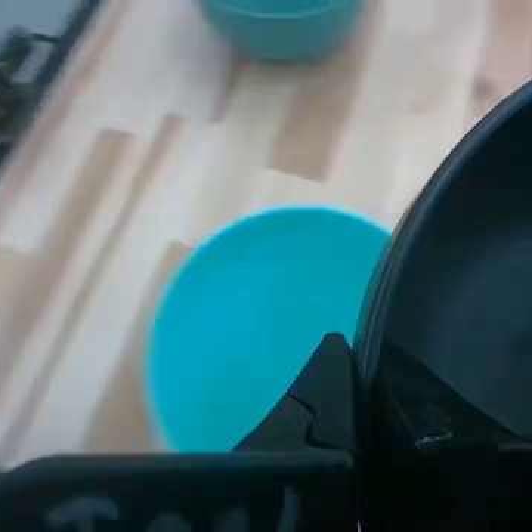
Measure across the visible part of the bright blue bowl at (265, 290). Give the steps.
True size: about 13.7 cm
Opposite edges: (151, 407), (357, 216)
Size in the image = sqrt((357 - 151)^2 + (407 - 216)^2) = 281 px
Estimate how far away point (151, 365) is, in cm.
22.1
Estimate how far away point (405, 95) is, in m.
0.38
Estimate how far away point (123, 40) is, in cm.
39.8
